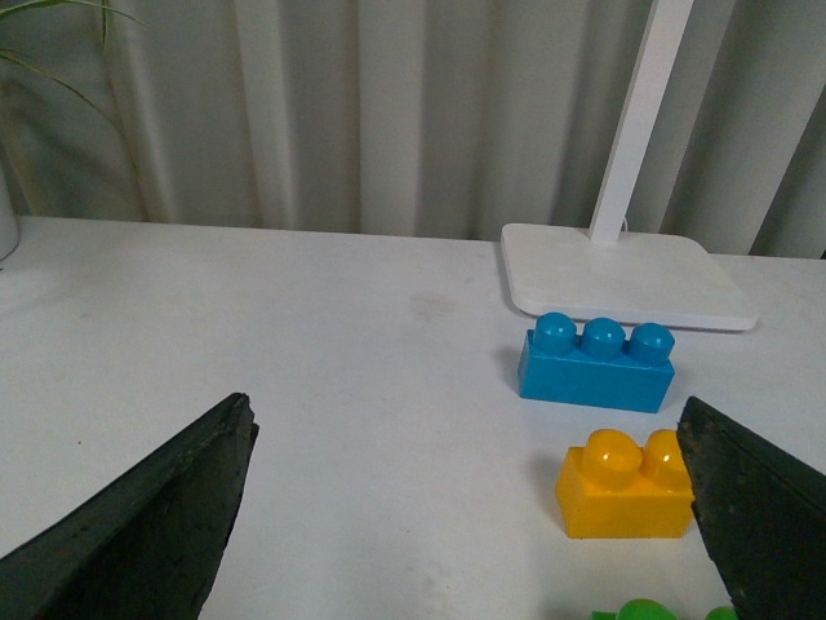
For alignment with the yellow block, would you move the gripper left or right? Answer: right
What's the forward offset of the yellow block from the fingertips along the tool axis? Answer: 101 mm
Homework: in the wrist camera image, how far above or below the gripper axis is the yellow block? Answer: 137 mm down
